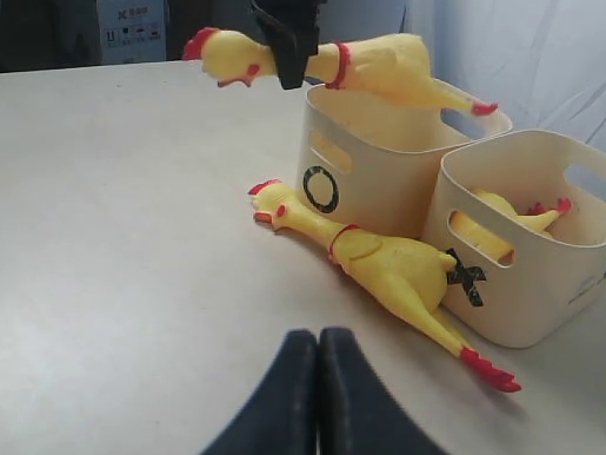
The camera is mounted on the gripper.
The surface at [572, 296] is how far from the camera in metres? A rough figure will do. Just the number.
Answer: 0.56
Estimate depth: the surface at [55, 153]. I need it in metres. A rough figure will do. Just the number.
Answer: 0.75
Find the depth of the surface at [79, 109]. I need it in metres. A rough figure will do. Just the number.
Answer: 0.86
Is the surface at [112, 188] more than 0.3 metres from where the picture was taken?
Answer: Yes
depth of the surface at [559, 138]
I need it in metres. A rough figure will do. Just the number.
Answer: 0.70
